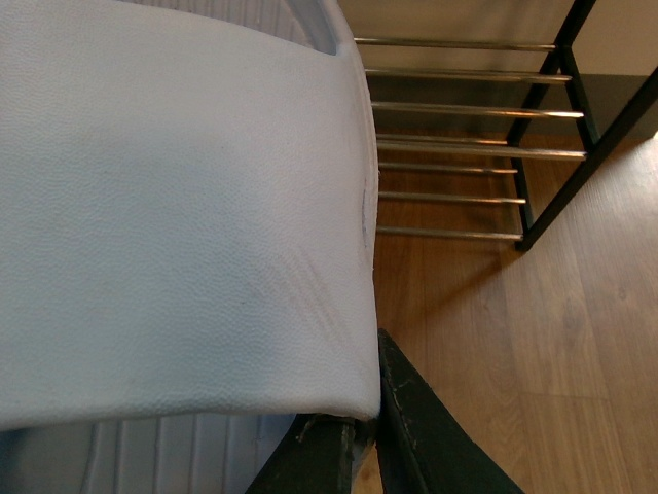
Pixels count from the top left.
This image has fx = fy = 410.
closer to camera: the surface at (340, 451) or the surface at (481, 361)?

the surface at (340, 451)

What's the z-distance of the surface at (367, 422) from the camera?

2.9 in

Give the 3D distance separating the surface at (235, 374) and the surface at (366, 249).

1.5 in

Is the distance from the camera to the surface at (366, 249) smaller than the distance from the camera to the surface at (235, 374)? Yes or no?

no

Calculate the distance from the surface at (367, 422) to the surface at (340, 451).

0.5 in

In this picture, how far from the camera is the surface at (284, 128)?

3.1 in

From the camera, how far is the surface at (299, 110)?

3.2 in

